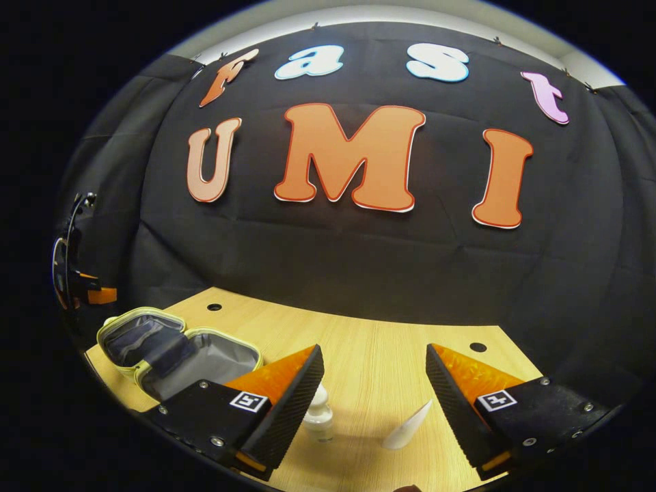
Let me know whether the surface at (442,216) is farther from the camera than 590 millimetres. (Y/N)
N
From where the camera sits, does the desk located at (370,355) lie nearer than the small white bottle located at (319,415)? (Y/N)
N
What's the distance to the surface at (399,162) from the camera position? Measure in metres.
0.435 metres
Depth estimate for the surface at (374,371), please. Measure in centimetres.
39.9 centimetres
